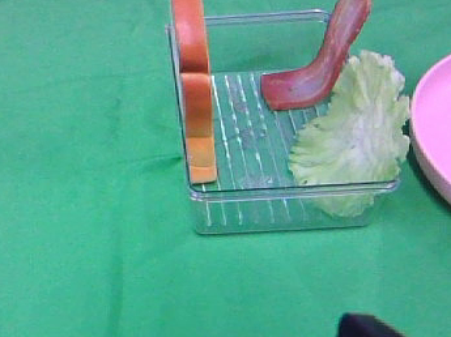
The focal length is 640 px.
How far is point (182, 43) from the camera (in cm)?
39.6
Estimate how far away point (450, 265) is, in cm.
42.0
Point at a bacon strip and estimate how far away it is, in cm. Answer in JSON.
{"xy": [300, 88], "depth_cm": 53.1}
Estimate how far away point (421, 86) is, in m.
0.487
